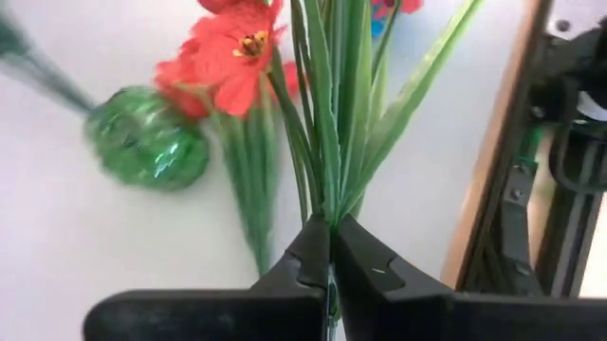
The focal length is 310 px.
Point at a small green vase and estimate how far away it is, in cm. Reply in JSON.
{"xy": [150, 145], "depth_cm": 19.3}
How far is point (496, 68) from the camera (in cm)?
24.9
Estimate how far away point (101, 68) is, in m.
0.248
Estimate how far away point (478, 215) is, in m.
0.233
